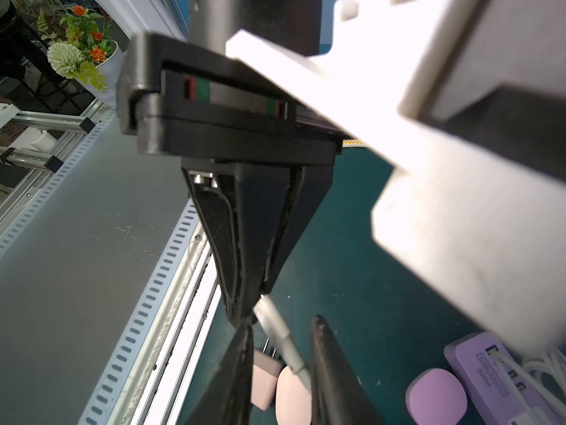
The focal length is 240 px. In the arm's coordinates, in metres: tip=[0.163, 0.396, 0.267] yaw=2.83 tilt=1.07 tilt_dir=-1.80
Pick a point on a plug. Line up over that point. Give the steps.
Plug: pixel (283, 341)
Going straight down, the gripper lands at: (282, 337)
Gap right in the image ≈ 0.000 m
Gap up in the image ≈ -0.002 m
Image right, in the arm's axes = (cos(yaw), sin(yaw)) = (cos(2.83), sin(2.83)) = (-0.952, 0.307)
Image up, in the arm's axes = (-sin(yaw), cos(yaw)) = (-0.307, -0.952)
Move = gap right × image right + gap up × image up = 0.000 × (-0.952, 0.307) + (-0.002) × (-0.307, -0.952) = (0.001, 0.002) m
New position = tip + move = (0.163, 0.396) + (0.001, 0.002) = (0.164, 0.398) m
Distance to move = √(0.001² + 0.002²) = 0.002 m
Already lined up (within 0.02 m)? 0.002 < 0.02, so yes
